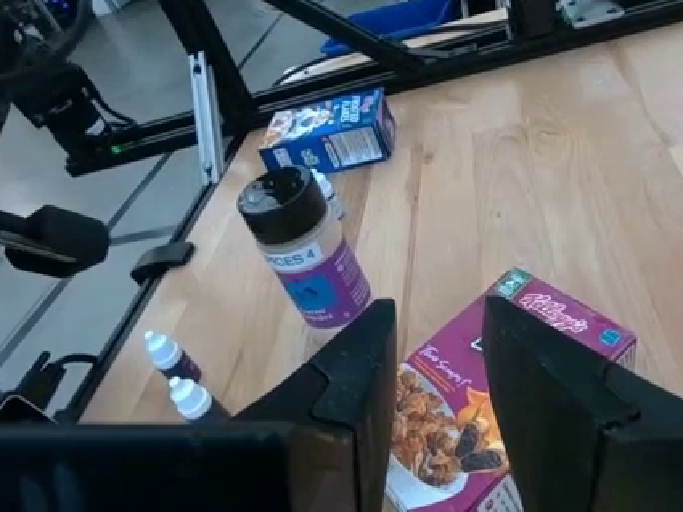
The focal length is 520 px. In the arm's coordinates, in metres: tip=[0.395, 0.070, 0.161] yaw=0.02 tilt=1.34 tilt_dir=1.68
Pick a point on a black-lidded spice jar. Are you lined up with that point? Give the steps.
Black-lidded spice jar: pixel (306, 243)
Where the gripper would land if lowered straight down: below the picture
Offset right in the picture: about -0.079 m
Offset up in the picture: about 0.144 m
Picture right, in the arm's axes = (cos(yaw), sin(yaw)) = (cos(0.02), sin(0.02)) = (1.000, 0.020)
Picture up, in the arm's axes = (-sin(yaw), cos(yaw)) = (-0.020, 1.000)
Move = offset right * picture right + offset up * picture up = -0.079 * (1.000, 0.020) + 0.144 * (-0.020, 1.000) = (-0.082, 0.142) m
New position = tip + move = (0.395, 0.070) + (-0.082, 0.142) = (0.313, 0.212) m
Length of the move = sqrt((-0.082)^2 + 0.142^2) = 0.164 m
Lined up (within 0.02 m)? 0.164 >= 0.02, so no
